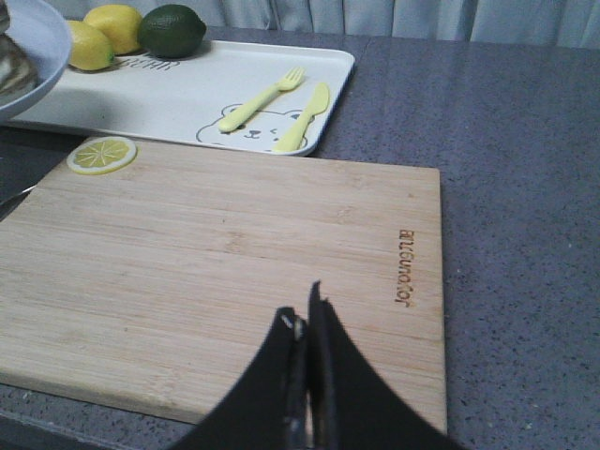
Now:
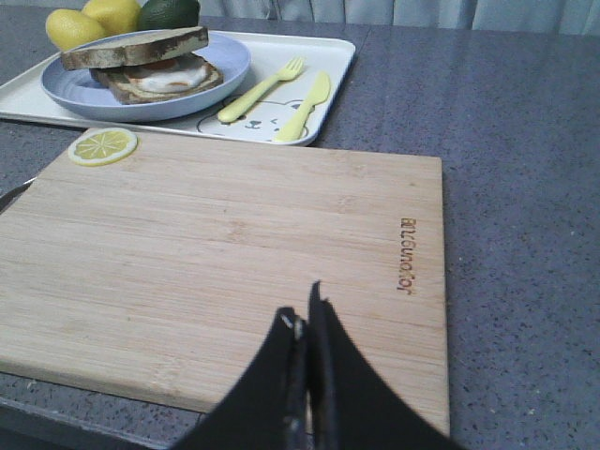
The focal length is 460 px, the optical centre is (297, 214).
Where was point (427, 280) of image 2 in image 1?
[425, 292]
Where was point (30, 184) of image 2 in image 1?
[29, 192]
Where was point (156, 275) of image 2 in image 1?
[153, 285]
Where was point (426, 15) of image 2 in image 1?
[425, 27]
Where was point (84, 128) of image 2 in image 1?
[84, 137]
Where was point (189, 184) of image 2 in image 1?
[188, 193]
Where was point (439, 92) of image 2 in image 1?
[437, 103]
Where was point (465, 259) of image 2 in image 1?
[463, 271]
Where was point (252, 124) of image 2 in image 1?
[252, 133]
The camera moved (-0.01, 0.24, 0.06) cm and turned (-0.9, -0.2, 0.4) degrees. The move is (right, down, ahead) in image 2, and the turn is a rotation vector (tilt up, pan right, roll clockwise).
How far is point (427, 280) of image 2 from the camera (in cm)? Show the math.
In image 1: (425, 292)
Lens distortion: small
Without the rotation = (425, 292) rotated by (0.9, 0.2, -0.4) degrees = (427, 284)
Parallax in y = 284 - 280 = 4 px, too small to triangulate
Depth ≈ 28.5 cm
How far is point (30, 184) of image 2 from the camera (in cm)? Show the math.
In image 1: (29, 192)
Lens distortion: small
Without the rotation = (29, 192) rotated by (0.9, 0.2, -0.4) degrees = (31, 187)
Parallax in y = 187 - 184 = 3 px, too small to triangulate
Depth ≈ 38.4 cm
